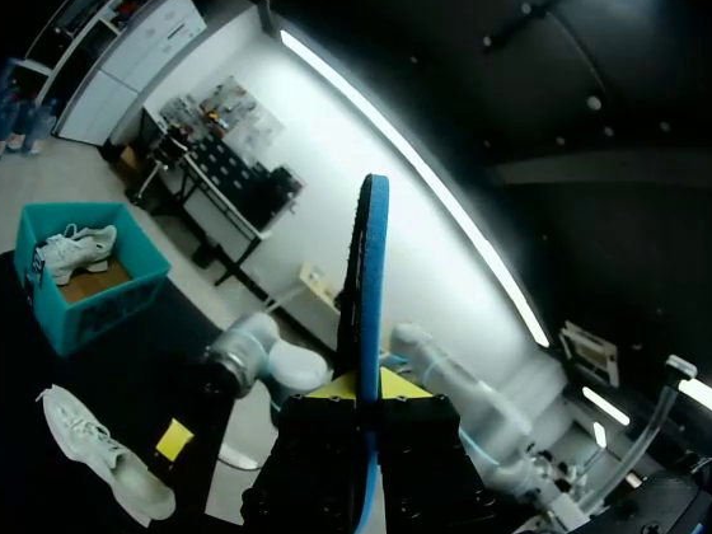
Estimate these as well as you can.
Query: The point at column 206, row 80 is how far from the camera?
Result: 2.50 meters
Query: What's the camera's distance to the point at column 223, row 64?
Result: 2.49 meters
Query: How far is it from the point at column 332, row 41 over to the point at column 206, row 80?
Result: 1.71 meters
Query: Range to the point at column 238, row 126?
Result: 2.44 meters
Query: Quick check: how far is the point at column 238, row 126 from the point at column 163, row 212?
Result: 1.31 meters
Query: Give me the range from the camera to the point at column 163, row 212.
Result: 2.49 meters
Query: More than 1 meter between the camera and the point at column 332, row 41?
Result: yes
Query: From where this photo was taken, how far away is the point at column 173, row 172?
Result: 2.71 meters
